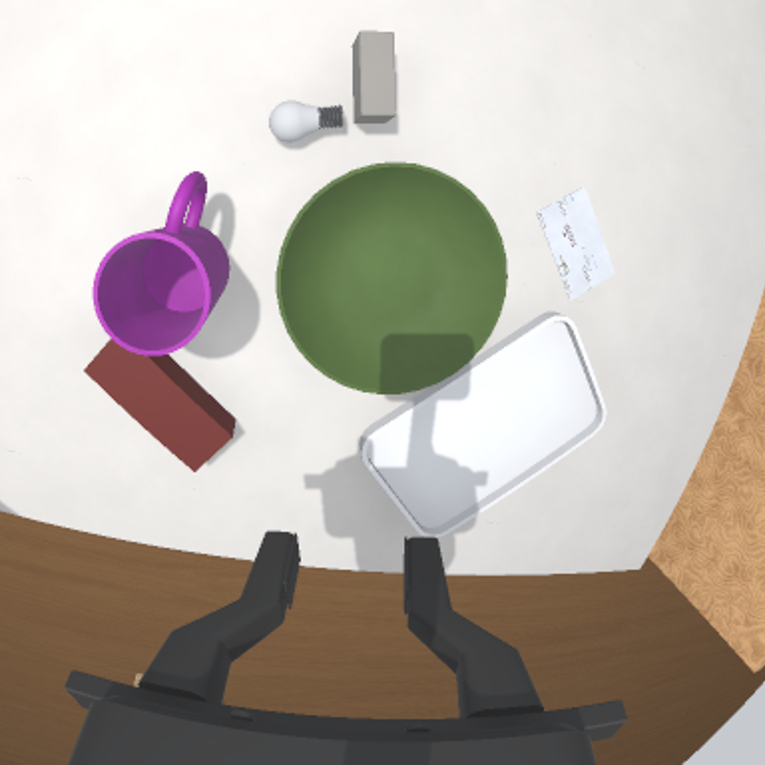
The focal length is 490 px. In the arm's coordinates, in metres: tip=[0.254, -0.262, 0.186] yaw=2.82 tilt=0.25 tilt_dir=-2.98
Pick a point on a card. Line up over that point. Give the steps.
Card: pixel (576, 244)
Spot straight below the gripper: (306, 337)
Error right in the picture ≈ 0.228 m
Error up in the picture ≈ 0.070 m
Picture right, in the arm's axes = (cos(yaw), sin(yaw)) = (cos(2.82), sin(2.82)) = (-0.949, 0.316)
Picture up, in the arm's axes = (-sin(yaw), cos(yaw)) = (-0.316, -0.949)
Move = error right * picture right + error up * picture up = 0.228 * (-0.949, 0.316) + 0.070 * (-0.316, -0.949) = (-0.238, 0.006) m
New position = tip + move = (0.254, -0.262) + (-0.238, 0.006) = (0.016, -0.256) m
Length of the move = sqrt((-0.238)^2 + 0.006^2) = 0.238 m
Lined up before moving (within 0.02 m)? 0.238 >= 0.02, so no
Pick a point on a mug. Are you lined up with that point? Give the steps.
Mug: pixel (162, 277)
Spot straight below the gripper: (306, 337)
Error right in the picture ≈ -0.106 m
Error up in the picture ≈ 0.045 m
Picture right, in the arm's axes = (cos(yaw), sin(yaw)) = (cos(2.82), sin(2.82)) = (-0.949, 0.316)
Picture up, in the arm's axes = (-sin(yaw), cos(yaw)) = (-0.316, -0.949)
Move = error right * picture right + error up * picture up = -0.106 * (-0.949, 0.316) + 0.045 * (-0.316, -0.949) = (0.086, -0.076) m
New position = tip + move = (0.254, -0.262) + (0.086, -0.076) = (0.340, -0.338) m
Length of the move = sqrt(0.086^2 + (-0.076)^2) = 0.115 m
Lined up (within 0.02 m)? 0.115 >= 0.02, so no
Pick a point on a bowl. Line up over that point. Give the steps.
Bowl: pixel (391, 277)
Spot straight below the gripper: (306, 337)
Error right in the picture ≈ 0.065 m
Error up in the picture ≈ 0.038 m
Picture right, in the arm's axes = (cos(yaw), sin(yaw)) = (cos(2.82), sin(2.82)) = (-0.949, 0.316)
Picture up, in the arm's axes = (-sin(yaw), cos(yaw)) = (-0.316, -0.949)
Move = error right * picture right + error up * picture up = 0.065 * (-0.949, 0.316) + 0.038 * (-0.316, -0.949) = (-0.074, -0.016) m
New position = tip + move = (0.254, -0.262) + (-0.074, -0.016) = (0.180, -0.278) m
Length of the move = sqrt((-0.074)^2 + (-0.016)^2) = 0.076 m
Lined up before moving (within 0.02 m)? 0.076 >= 0.02, so no
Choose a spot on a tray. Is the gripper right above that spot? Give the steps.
Tray: pixel (487, 427)
Spot straight below the gripper: (306, 337)
Error right in the picture ≈ 0.156 m
Error up in the picture ≈ -0.096 m
Picture right, in the arm's axes = (cos(yaw), sin(yaw)) = (cos(2.82), sin(2.82)) = (-0.949, 0.316)
Picture up, in the arm's axes = (-sin(yaw), cos(yaw)) = (-0.316, -0.949)
Move = error right * picture right + error up * picture up = 0.156 * (-0.949, 0.316) + (-0.096) * (-0.316, -0.949) = (-0.118, 0.140) m
New position = tip + move = (0.254, -0.262) + (-0.118, 0.140) = (0.136, -0.122) m
Length of the move = sqrt((-0.118)^2 + 0.140^2) = 0.183 m
Lined up (within 0.02 m)? 0.183 >= 0.02, so no
